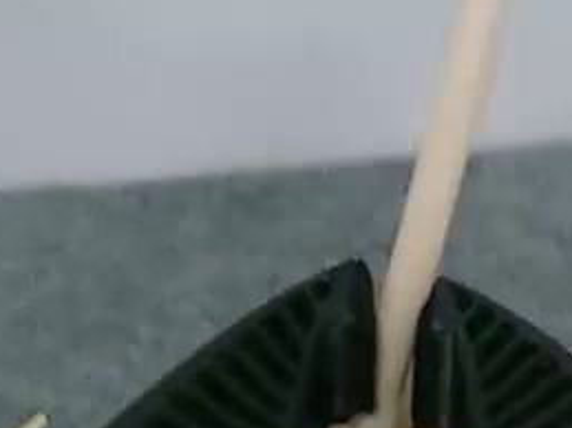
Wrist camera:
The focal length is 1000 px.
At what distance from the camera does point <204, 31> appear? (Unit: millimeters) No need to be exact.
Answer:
About 474 mm
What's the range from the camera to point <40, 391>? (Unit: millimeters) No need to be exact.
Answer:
About 372 mm
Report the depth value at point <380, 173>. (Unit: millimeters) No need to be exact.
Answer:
About 480 mm
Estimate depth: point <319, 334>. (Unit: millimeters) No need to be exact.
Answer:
About 114 mm
